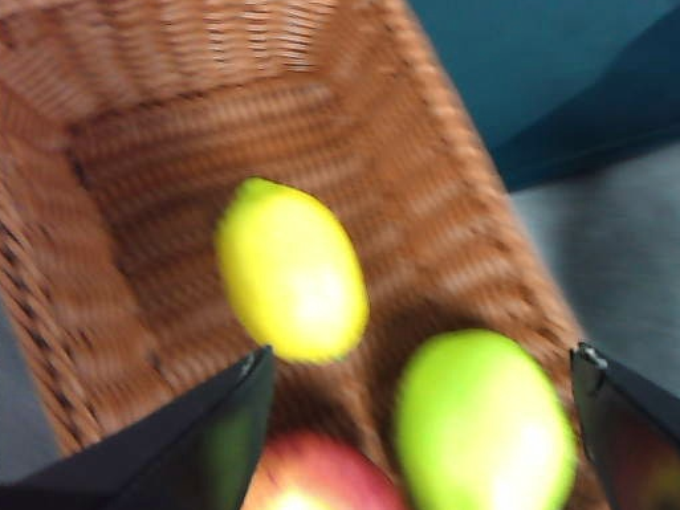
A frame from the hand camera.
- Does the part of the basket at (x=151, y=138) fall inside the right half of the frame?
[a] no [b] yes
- [a]
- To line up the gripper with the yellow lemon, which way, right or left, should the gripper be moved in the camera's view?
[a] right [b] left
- [b]
